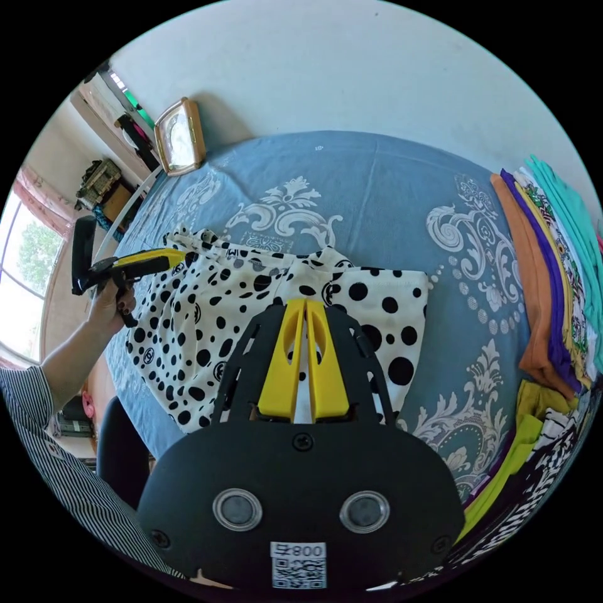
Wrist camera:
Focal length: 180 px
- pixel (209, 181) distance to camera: 617mm
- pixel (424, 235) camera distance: 303mm
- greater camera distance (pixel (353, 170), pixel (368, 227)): Pixel (353, 170)
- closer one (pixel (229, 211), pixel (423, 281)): Pixel (423, 281)
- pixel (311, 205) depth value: 401mm
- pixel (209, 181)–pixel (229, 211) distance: 355mm
